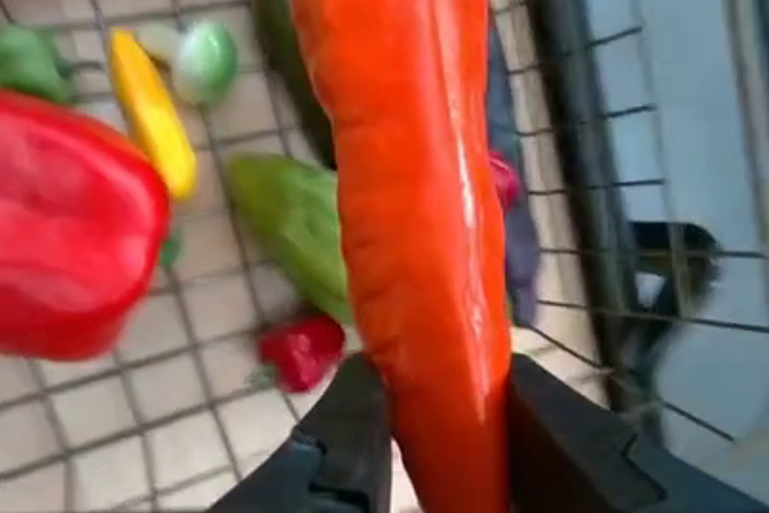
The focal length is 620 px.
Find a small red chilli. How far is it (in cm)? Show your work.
Position in the image: (299, 350)
Opposite edges: (276, 369), (339, 327)
Size in pixels = √((339 − 276)² + (369 − 327)²) = 76 px
True size ≈ 3.0 cm
Distance = focal length × true size ÷ size in pixels = 620 × 3.0 ÷ 76 = 24.5 cm
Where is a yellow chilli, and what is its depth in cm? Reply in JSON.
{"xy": [149, 111], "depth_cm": 22.2}
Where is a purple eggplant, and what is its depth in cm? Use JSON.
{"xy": [509, 114], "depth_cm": 24.8}
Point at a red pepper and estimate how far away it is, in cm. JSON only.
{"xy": [0, 221], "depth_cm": 15.8}
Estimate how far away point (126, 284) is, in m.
0.173
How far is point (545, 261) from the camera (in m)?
0.301
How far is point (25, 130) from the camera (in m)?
0.165
